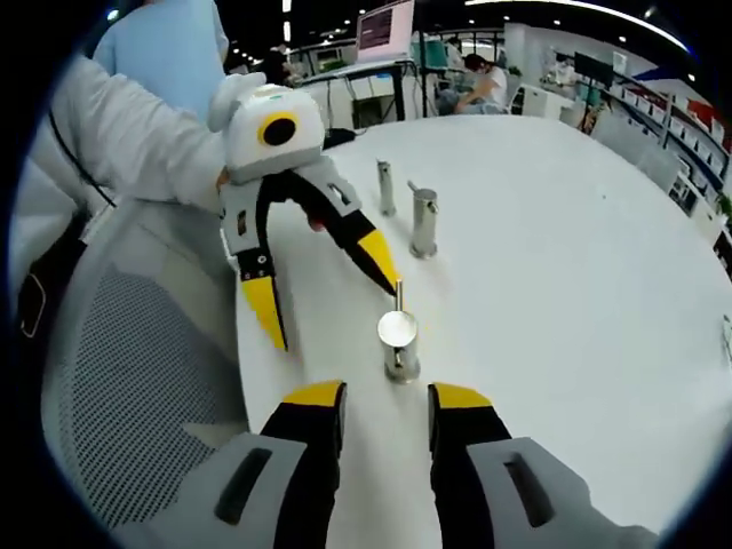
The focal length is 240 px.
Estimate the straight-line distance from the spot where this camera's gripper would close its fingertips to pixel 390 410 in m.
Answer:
0.034

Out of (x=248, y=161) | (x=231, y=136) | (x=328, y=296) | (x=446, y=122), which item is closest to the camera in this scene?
(x=231, y=136)

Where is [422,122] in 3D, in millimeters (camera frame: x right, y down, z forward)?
(115, -404, 527)

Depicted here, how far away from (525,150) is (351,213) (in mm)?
463

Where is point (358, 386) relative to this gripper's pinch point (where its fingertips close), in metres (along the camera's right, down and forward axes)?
(-0.018, 0.014, 0.033)

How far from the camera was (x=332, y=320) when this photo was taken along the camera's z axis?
19.6 centimetres

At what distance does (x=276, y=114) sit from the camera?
0.115 metres

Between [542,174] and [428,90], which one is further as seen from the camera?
[428,90]

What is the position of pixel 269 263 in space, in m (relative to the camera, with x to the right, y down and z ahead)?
(-0.071, -0.010, 0.146)

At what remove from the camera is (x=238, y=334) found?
19.5 cm

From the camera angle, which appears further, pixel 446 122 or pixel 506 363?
pixel 446 122

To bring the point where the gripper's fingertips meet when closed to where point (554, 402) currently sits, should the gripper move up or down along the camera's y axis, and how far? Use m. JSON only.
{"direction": "down", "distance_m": 0.029}

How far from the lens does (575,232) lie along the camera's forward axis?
231mm

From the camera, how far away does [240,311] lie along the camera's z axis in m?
0.211

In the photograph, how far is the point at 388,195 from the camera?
25.6cm

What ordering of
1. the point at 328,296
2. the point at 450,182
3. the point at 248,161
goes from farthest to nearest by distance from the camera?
the point at 450,182, the point at 328,296, the point at 248,161

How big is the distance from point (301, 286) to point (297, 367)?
0.081m

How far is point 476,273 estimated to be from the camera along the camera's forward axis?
0.209 metres

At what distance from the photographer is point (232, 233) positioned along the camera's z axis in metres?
0.141

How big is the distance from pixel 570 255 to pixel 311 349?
0.282 metres

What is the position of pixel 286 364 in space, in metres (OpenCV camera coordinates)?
(-0.073, 0.068, 0.174)

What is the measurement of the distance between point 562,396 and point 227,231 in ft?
0.887

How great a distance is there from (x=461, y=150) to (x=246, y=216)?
1.318 ft

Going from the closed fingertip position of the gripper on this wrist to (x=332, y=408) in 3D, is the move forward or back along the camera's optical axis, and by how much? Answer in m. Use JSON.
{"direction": "back", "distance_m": 0.041}

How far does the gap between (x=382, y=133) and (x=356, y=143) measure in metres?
0.080

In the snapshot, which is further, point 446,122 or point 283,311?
point 446,122

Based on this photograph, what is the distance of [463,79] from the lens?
159.3cm
